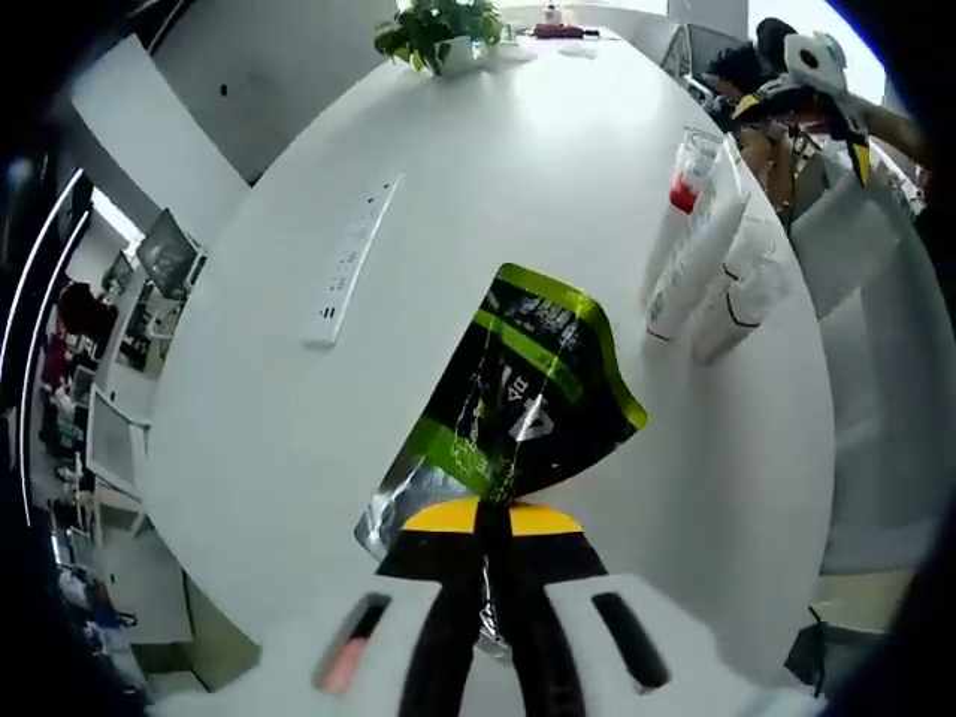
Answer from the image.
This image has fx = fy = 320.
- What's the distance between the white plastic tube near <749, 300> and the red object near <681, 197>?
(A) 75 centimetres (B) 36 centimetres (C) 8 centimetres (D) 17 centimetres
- C
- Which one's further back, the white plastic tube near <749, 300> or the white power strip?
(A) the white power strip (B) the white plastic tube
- A
